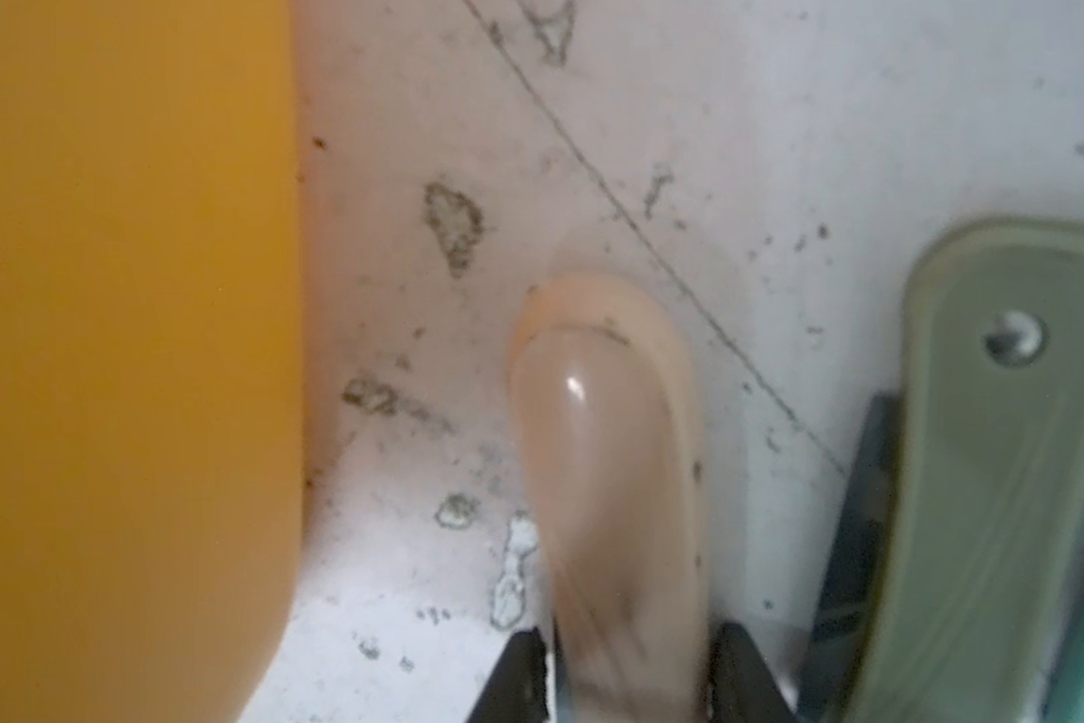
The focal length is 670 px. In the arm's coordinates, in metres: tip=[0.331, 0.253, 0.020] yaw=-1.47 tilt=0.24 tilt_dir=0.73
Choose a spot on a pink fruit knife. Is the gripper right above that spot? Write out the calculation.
Pink fruit knife: pixel (611, 443)
Spot straight below the gripper: (624, 670)
Offset right in the image ≈ 0.000 m
Offset up in the image ≈ 0.037 m
Image right, in the arm's axes = (cos(yaw), sin(yaw)) = (cos(-1.47), sin(-1.47)) = (0.101, -0.995)
Image up, in the arm's axes = (-sin(yaw), cos(yaw)) = (0.995, 0.101)
Move = offset right × image right + offset up × image up = 0.000 × (0.101, -0.995) + 0.037 × (0.995, 0.101) = (0.037, 0.004) m
Target = tip + move = (0.331, 0.253) + (0.037, 0.004) = (0.368, 0.257) m
Length of the move = √(0.037² + 0.004²) = 0.037 m
Lined up (within 0.02 m)? 0.037 ≥ 0.02, so no
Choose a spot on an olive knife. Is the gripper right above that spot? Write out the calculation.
Olive knife: pixel (1006, 478)
Spot straight below the gripper: (624, 670)
Offset right in the image ≈ 0.043 m
Offset up in the image ≈ 0.036 m
Image right, in the arm's axes = (cos(yaw), sin(yaw)) = (cos(-1.47), sin(-1.47)) = (0.101, -0.995)
Image up, in the arm's axes = (-sin(yaw), cos(yaw)) = (0.995, 0.101)
Move = offset right × image right + offset up × image up = 0.043 × (0.101, -0.995) + 0.036 × (0.995, 0.101) = (0.040, -0.039) m
Target = tip + move = (0.331, 0.253) + (0.040, -0.039) = (0.371, 0.214) m
Length of the move = √(0.040² + (-0.039)²) = 0.056 m
Lined up (within 0.02 m)? 0.056 ≥ 0.02, so no
